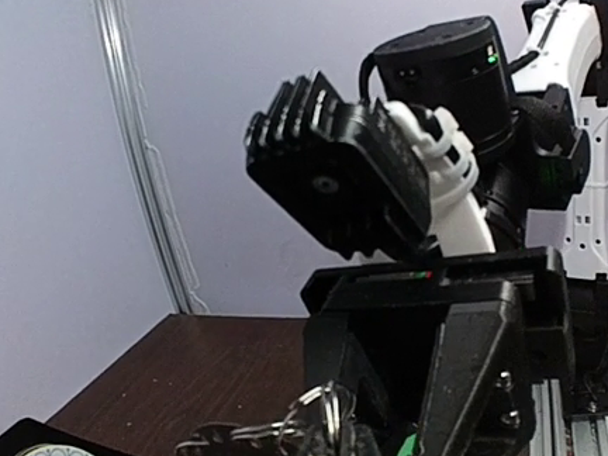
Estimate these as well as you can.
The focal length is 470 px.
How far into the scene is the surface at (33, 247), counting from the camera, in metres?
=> 0.695 m
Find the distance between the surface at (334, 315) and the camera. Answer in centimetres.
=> 16.3 cm
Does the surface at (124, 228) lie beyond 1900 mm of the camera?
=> no
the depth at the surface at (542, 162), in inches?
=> 9.0 in
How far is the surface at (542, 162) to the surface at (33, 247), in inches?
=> 29.2 in
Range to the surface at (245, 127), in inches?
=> 32.2 in
